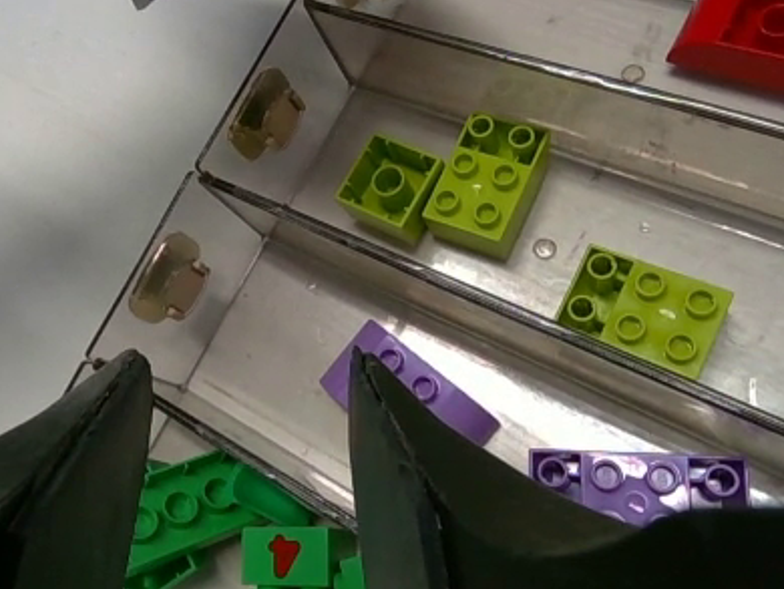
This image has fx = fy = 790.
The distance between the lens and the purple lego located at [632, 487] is 0.243 m.
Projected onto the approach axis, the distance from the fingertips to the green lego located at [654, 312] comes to 0.075 m.
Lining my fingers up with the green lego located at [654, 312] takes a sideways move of 0.128 m right.
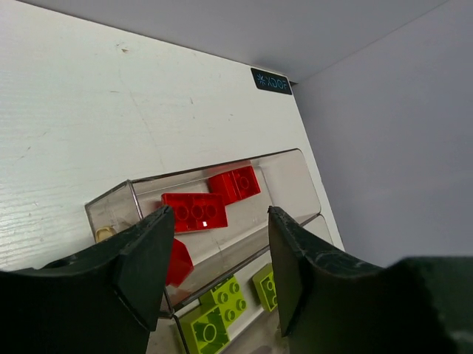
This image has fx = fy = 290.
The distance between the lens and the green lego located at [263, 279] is 0.292 m.
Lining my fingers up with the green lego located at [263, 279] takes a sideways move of 0.038 m right.
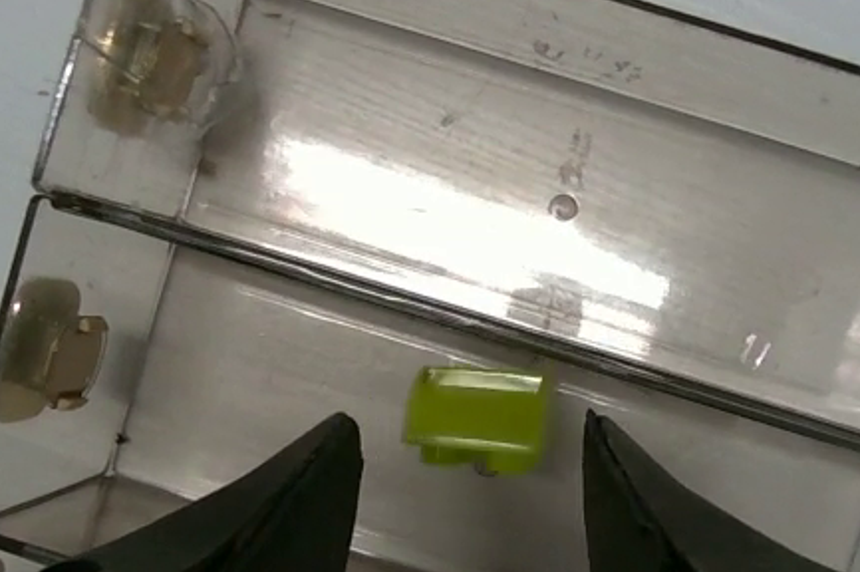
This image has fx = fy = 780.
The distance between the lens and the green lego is 0.210 m.
